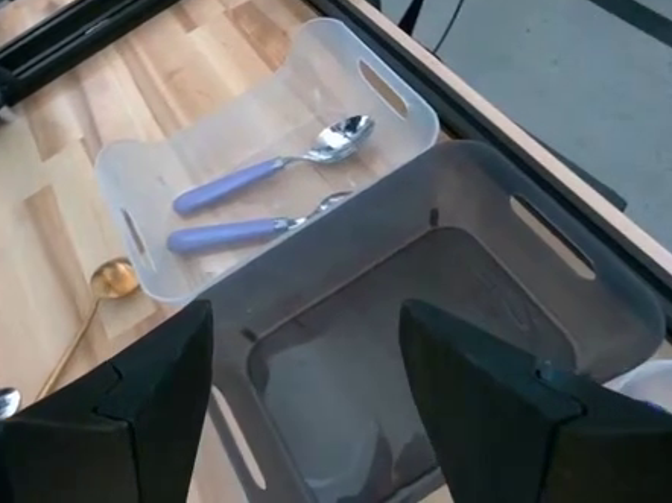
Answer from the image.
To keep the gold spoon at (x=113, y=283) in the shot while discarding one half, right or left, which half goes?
Right
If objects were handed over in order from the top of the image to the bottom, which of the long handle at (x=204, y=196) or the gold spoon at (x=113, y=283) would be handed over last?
The gold spoon
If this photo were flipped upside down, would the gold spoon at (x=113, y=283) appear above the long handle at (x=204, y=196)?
Yes
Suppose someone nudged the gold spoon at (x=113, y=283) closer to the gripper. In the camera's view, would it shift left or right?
Right
